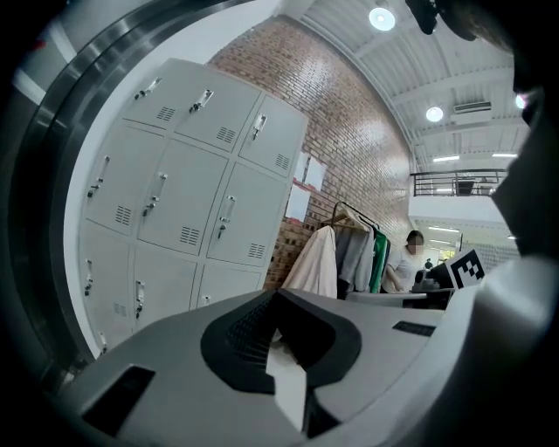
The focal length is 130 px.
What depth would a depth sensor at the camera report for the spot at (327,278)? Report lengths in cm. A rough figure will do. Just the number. 87
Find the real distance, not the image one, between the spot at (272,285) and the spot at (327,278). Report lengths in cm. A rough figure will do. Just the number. 50
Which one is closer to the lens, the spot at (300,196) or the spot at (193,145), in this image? spot at (193,145)
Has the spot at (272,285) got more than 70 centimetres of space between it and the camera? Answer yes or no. Yes.
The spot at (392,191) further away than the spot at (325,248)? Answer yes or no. Yes.
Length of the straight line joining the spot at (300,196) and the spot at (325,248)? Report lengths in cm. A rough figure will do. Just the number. 51
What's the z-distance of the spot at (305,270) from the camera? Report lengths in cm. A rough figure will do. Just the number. 93
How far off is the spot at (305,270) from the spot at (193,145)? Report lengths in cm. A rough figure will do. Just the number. 100
